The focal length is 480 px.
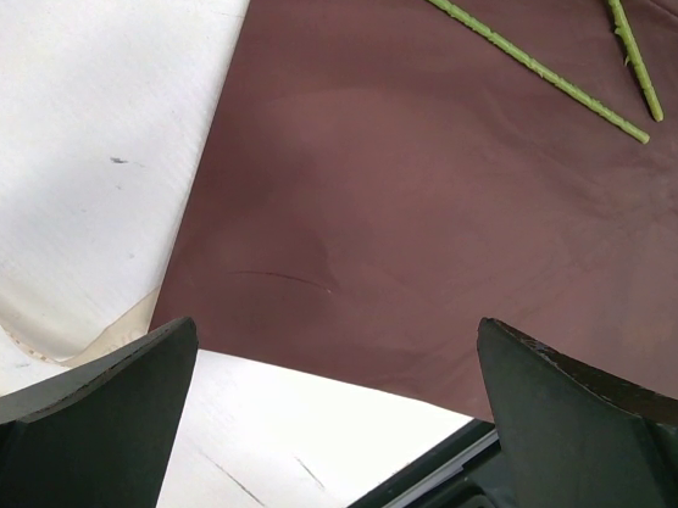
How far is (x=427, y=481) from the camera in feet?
1.11

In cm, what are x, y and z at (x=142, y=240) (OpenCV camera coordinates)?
(-10.4, -0.7, 25.2)

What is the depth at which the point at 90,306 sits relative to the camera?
0.841ft

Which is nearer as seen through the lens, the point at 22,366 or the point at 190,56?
the point at 190,56

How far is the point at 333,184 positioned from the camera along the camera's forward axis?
0.26 metres

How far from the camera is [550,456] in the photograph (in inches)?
3.78

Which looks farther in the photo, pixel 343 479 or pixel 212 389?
pixel 343 479

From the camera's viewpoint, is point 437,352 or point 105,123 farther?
point 437,352

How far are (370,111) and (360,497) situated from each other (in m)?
0.26

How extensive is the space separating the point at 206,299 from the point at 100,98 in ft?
0.37

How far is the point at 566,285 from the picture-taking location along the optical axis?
0.31 metres

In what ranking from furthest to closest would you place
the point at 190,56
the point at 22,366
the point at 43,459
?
the point at 22,366 > the point at 190,56 > the point at 43,459

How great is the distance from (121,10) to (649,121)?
29.4cm

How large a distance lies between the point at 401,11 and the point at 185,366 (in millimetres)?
201

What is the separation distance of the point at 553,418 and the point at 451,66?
20.8 cm

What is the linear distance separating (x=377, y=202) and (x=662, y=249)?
202 millimetres

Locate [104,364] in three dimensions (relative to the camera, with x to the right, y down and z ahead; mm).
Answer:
(-50, 24, 101)

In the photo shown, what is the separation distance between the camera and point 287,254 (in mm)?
269

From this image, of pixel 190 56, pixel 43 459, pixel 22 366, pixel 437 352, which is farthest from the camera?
pixel 437 352

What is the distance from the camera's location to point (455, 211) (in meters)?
0.28

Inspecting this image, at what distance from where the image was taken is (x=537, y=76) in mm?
266

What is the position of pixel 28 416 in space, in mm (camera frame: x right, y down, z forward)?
(-49, 25, 73)

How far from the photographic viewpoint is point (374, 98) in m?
0.25
